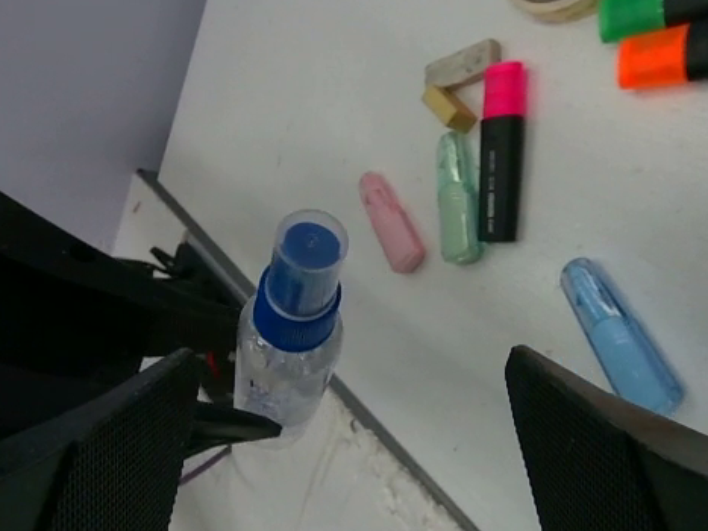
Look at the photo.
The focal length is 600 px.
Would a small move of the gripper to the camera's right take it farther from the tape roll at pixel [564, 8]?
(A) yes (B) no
B
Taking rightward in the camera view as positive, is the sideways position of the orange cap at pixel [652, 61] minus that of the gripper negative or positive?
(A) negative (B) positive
B
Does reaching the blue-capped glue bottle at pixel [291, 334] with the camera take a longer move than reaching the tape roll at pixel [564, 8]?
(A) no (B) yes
A
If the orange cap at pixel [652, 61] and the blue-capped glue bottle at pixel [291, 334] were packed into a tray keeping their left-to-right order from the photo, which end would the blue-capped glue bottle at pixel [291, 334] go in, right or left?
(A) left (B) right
A
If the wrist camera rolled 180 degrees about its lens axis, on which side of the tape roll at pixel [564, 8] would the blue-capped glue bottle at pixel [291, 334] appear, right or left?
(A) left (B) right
B
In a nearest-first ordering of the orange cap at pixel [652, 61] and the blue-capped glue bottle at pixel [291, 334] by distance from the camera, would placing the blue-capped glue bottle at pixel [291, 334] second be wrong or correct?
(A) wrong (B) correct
A
